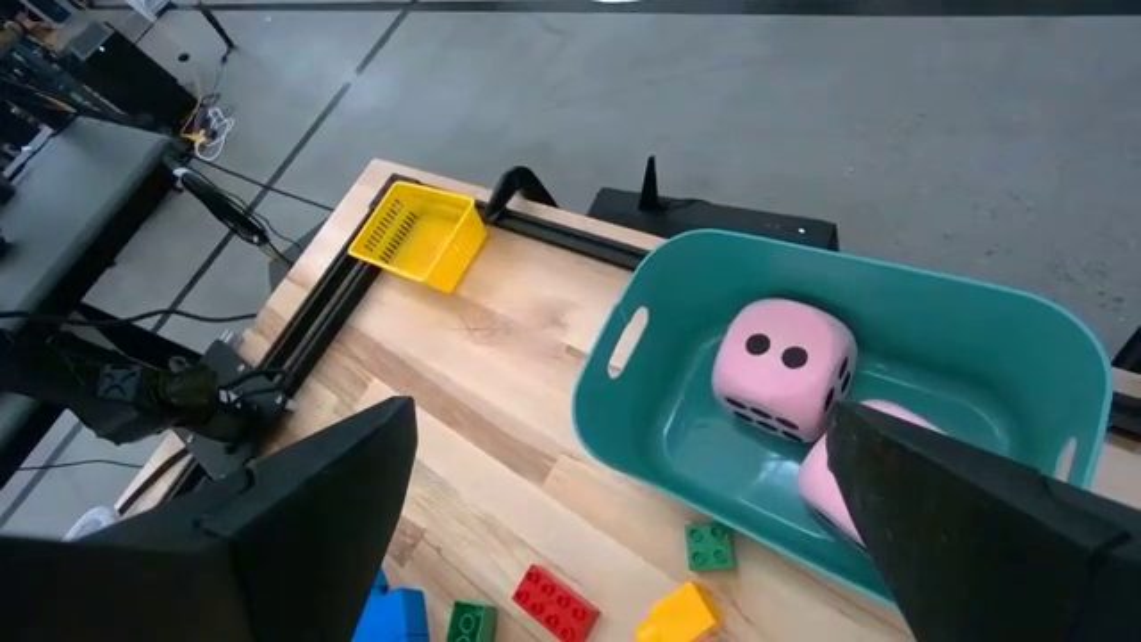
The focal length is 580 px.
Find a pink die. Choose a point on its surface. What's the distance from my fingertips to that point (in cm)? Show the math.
Where the fingertips would meet: pixel (626, 421), depth ≈ 10.9 cm
Pink die: pixel (787, 355), depth ≈ 39.8 cm
Forward = object depth − fingertip depth = 39.8 − 10.9 = 28.9 cm
Right of the fingertips ≈ 13.9 cm
Down from the fingertips ≈ 0.4 cm
Total distance = √(forward² + right² + down²) = √(28.9² + 13.9² + 0.4²) = 32.1 cm
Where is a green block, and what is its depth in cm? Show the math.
Location: (706, 535)
Opposite edges: (687, 546), (731, 546)
Span in pixels = 731 − 687 = 44 px
Real span ≈ 3.3 cm
Depth = focal length × real span / span in pixels = 580 × 3.3 / 44 = 43.5 cm
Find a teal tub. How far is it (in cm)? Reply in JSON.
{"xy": [981, 355], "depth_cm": 37.3}
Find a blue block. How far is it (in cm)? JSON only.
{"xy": [389, 605], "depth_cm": 49.6}
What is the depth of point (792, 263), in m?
0.407
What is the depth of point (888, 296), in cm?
38.1
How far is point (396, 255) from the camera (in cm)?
74.9
